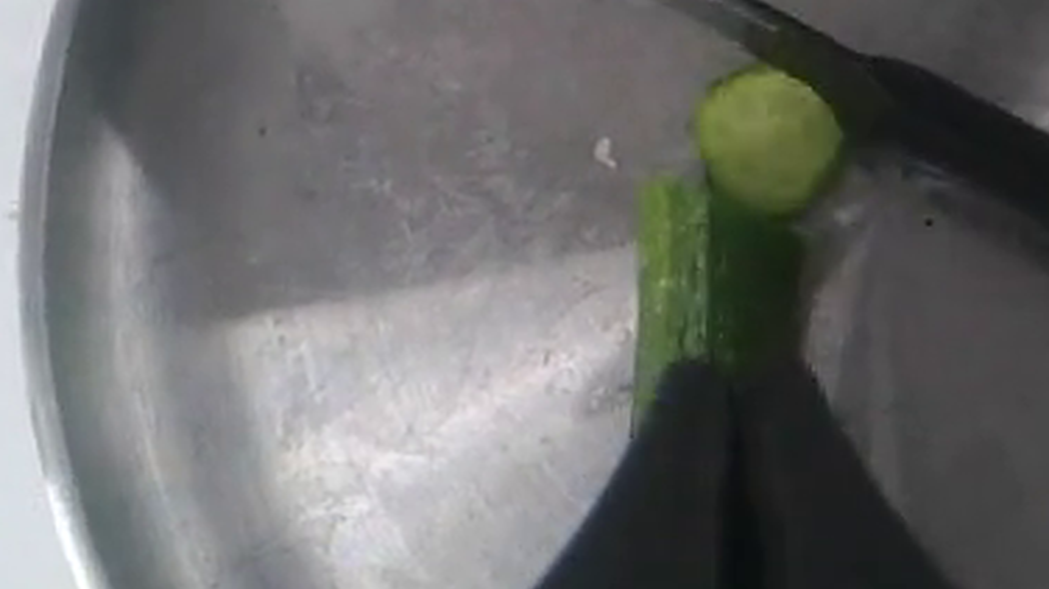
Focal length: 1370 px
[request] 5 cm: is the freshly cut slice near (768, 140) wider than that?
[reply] No
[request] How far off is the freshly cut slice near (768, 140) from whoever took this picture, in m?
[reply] 0.20 m
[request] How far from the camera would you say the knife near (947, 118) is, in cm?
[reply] 22 cm
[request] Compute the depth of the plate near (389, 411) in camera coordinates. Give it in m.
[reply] 0.21 m
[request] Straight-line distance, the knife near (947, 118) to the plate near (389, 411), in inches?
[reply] 4 in
